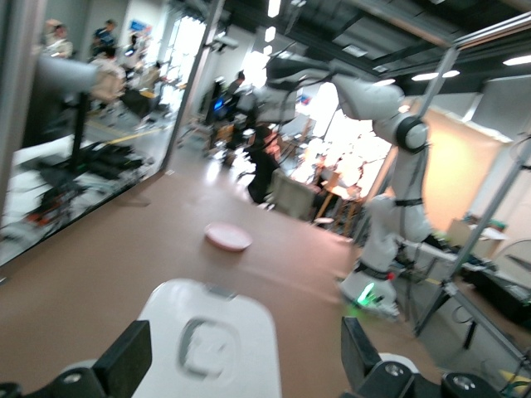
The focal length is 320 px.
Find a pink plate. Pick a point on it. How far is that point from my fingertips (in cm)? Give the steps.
Where the fingertips would meet: pixel (247, 324), depth ≈ 16.4 cm
Pink plate: pixel (227, 237), depth ≈ 124.3 cm
Forward = object depth − fingertip depth = 124.3 − 16.4 = 107.9 cm
Right of the fingertips ≈ -14.5 cm
Down from the fingertips ≈ 7.3 cm
Distance = √(forward² + right² + down²) = √(107.9² + (-14.5)² + 7.3²) = 109.1 cm
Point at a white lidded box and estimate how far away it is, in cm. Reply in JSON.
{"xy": [211, 341], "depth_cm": 52.0}
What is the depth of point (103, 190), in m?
1.222
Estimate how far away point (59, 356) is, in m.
0.566
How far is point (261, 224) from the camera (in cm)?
160.3
